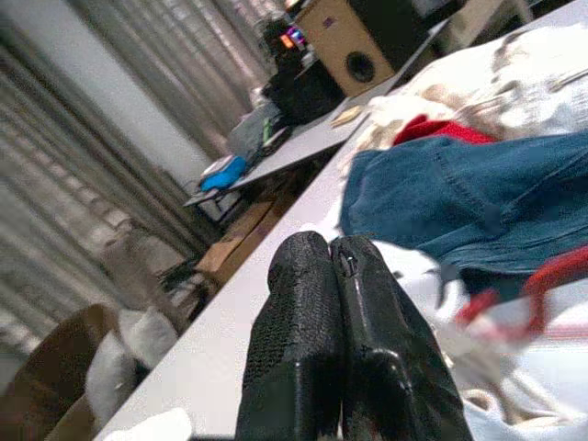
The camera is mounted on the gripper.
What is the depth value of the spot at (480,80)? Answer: roughly 43.7cm
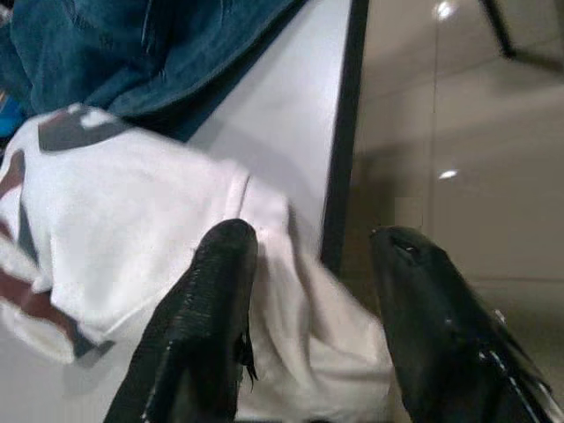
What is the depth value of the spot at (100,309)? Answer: roughly 12.7cm
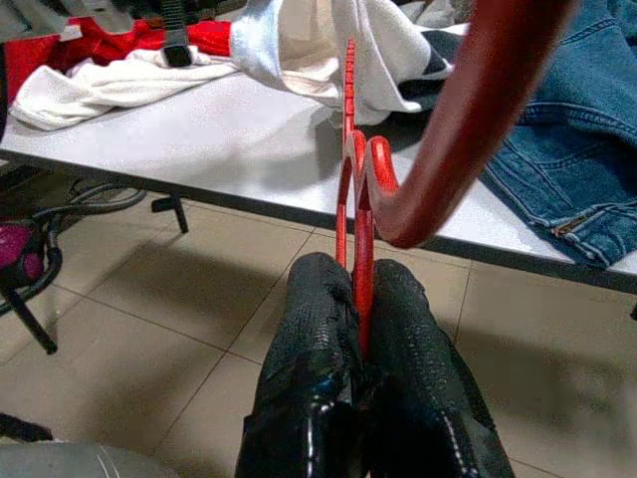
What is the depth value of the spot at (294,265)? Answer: roughly 8.3cm
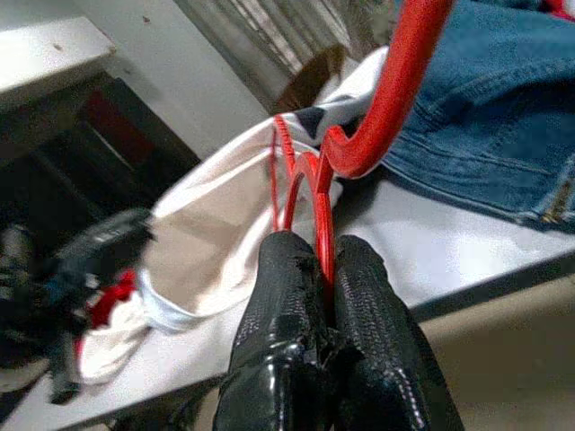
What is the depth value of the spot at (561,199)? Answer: roughly 17.5cm
